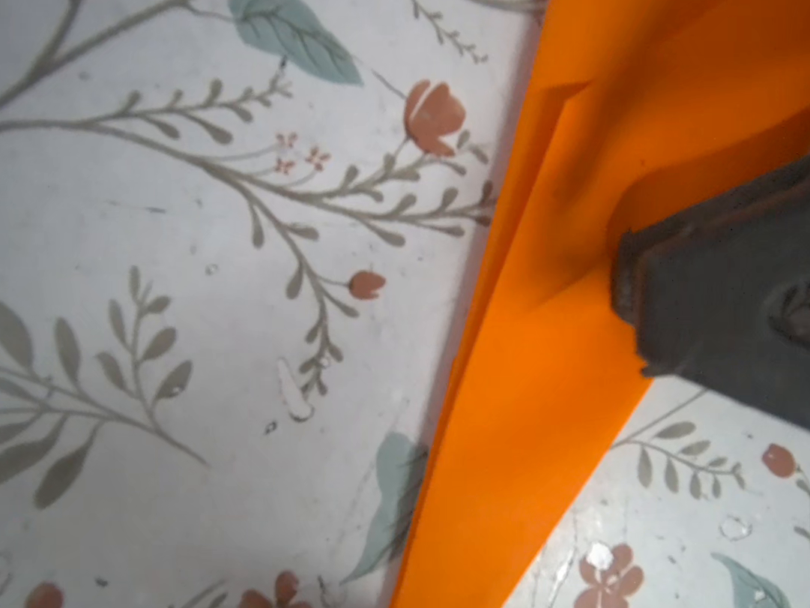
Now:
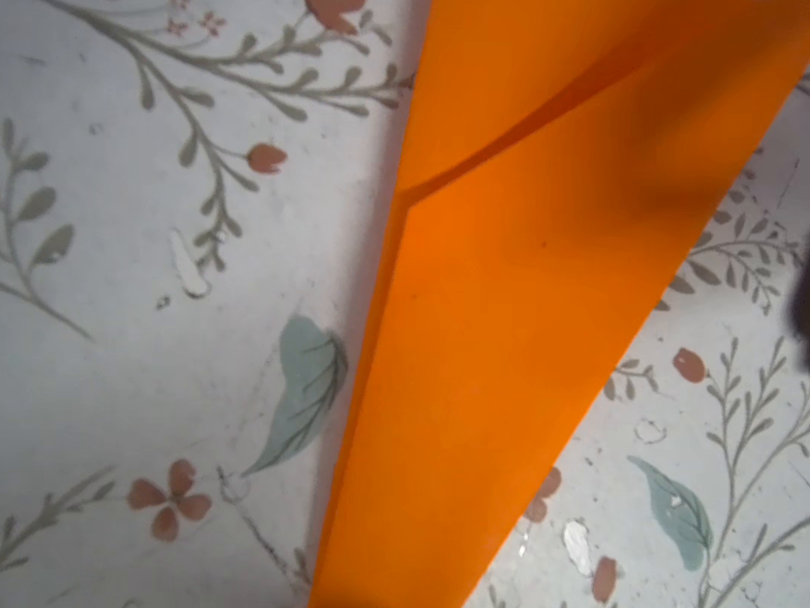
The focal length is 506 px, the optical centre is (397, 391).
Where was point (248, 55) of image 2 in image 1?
[350, 186]
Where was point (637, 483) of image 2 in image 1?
[720, 579]
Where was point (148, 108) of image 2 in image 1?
[258, 245]
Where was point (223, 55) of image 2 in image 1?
[327, 189]
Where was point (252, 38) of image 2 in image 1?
[354, 169]
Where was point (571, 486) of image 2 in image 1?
[653, 584]
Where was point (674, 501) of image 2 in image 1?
[757, 596]
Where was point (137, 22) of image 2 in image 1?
[248, 164]
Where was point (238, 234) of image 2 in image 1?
[339, 359]
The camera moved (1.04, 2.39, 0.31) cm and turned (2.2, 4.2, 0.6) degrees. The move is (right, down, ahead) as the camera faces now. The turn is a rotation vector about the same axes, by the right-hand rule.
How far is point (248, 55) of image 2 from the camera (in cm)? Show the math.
Match in image 1: (350, 186)
Lens distortion: small, but non-square pixels can throw off triangulation
Depth by eye ≈ 8.7 cm
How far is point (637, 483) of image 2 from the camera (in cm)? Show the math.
Match in image 1: (720, 579)
Lens distortion: small, but non-square pixels can throw off triangulation
Depth by eye ≈ 11.4 cm
